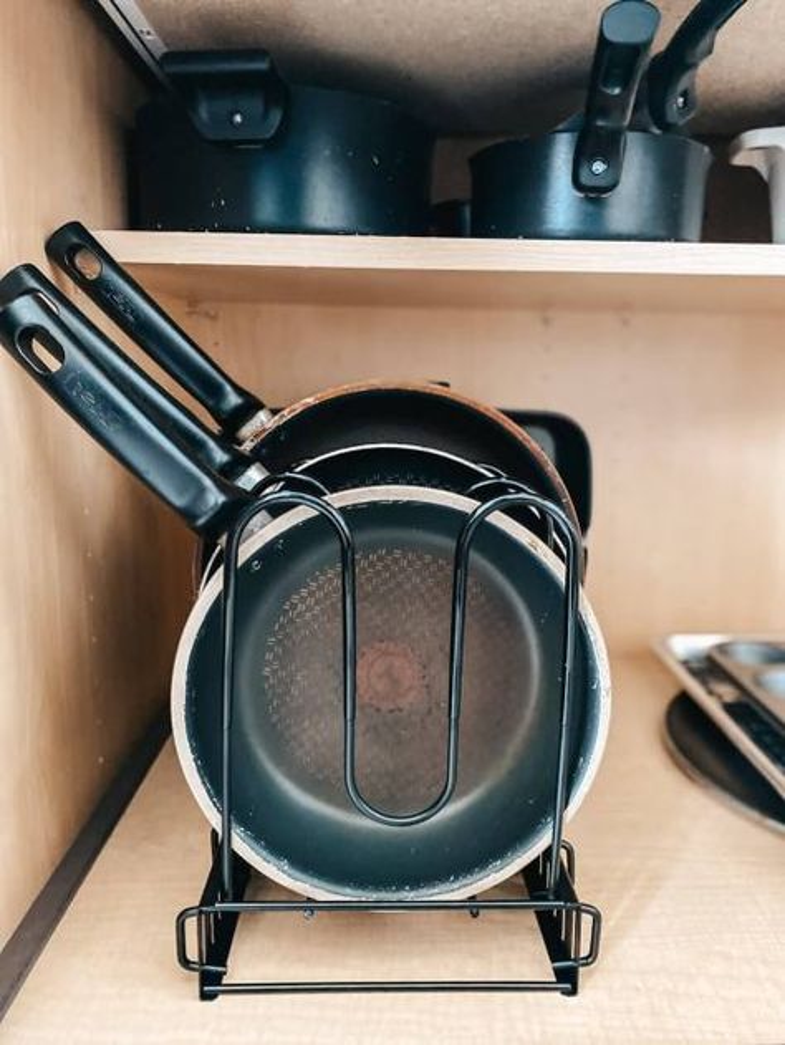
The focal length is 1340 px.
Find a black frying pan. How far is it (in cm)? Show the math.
Location: (315, 411)
Opposite edges: (47, 247), (573, 510)
Span in the image = sqrt((573 - 47)^2 + (510 - 247)^2) = 588 px
Physical span: about 38.4 cm
Depth = focal length * physical span / span in the image = 1340 * 38.4 / 588 = 87.5 cm
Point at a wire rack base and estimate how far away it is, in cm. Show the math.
Location: (535, 901)
Opposite edges: (178, 938), (598, 928)
Span in the image = sqrt((598 - 178)^2 + (938 - 928)^2) = 420 px
Physical span: about 23.2 cm
Depth = focal length * physical span / span in the image = 1340 * 23.2 / 420 = 74.0 cm
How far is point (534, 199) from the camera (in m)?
0.808
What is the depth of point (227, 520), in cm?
70.9
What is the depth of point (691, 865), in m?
0.837
